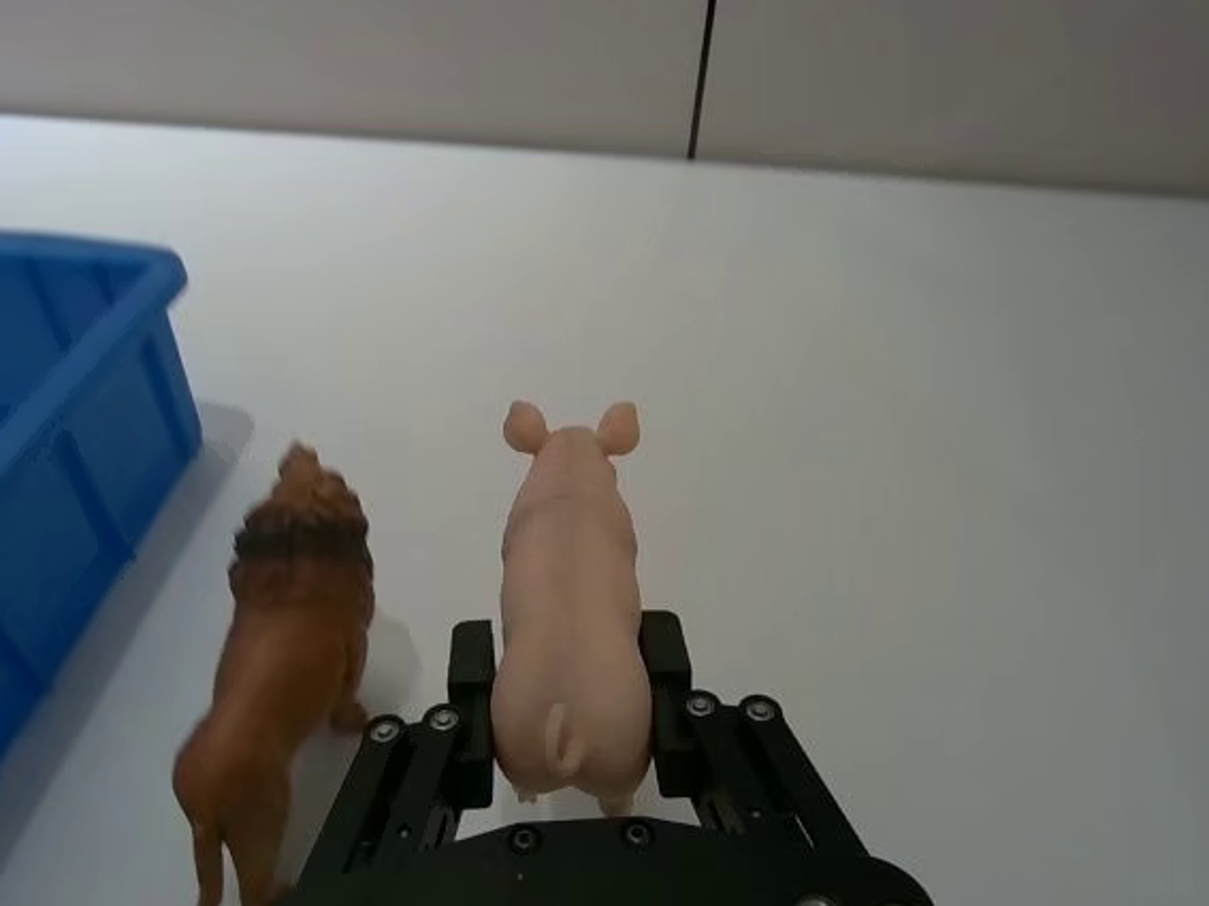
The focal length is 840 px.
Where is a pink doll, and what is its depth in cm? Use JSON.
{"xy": [568, 551], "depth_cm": 16.6}
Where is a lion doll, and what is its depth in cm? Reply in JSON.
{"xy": [291, 642], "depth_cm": 18.6}
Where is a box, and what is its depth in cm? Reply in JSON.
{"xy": [15, 273], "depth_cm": 27.1}
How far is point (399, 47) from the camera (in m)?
0.474
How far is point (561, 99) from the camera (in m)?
0.485
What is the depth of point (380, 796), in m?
0.132
